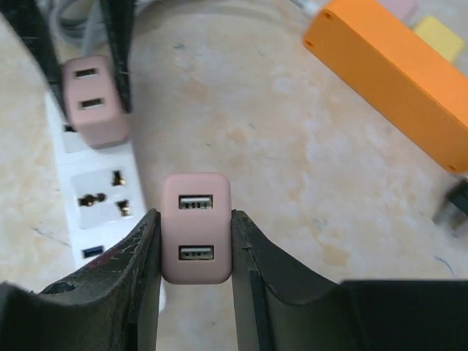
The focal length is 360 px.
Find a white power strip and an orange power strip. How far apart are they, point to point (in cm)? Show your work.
White power strip: at (98, 174), depth ≈ 22.6 cm
Orange power strip: at (426, 97), depth ≈ 24.1 cm
Gap across the image ≈ 22.0 cm
Depth gap = 24.1 - 22.6 = 1.5 cm
Distance = √(gap across the image² + depth gap²) = √(22.0² + 1.5²) = 22.1 cm
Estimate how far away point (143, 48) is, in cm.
28.1
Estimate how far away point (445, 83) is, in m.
0.240
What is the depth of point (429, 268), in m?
0.265
